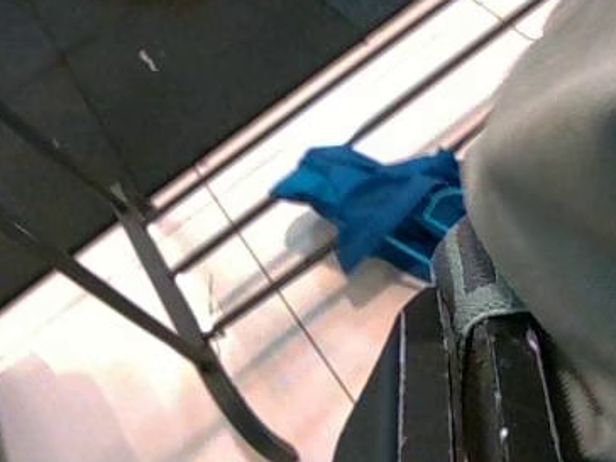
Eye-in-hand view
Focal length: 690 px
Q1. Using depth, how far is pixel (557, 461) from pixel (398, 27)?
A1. Approximately 1.179 meters.

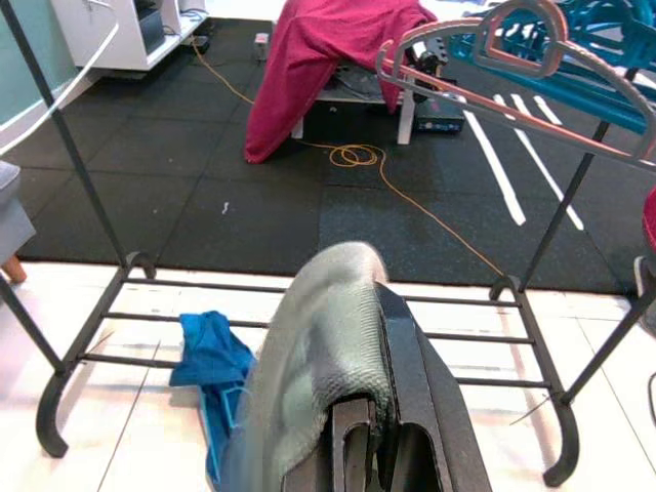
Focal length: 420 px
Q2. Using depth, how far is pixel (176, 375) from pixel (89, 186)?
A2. Approximately 0.437 meters.

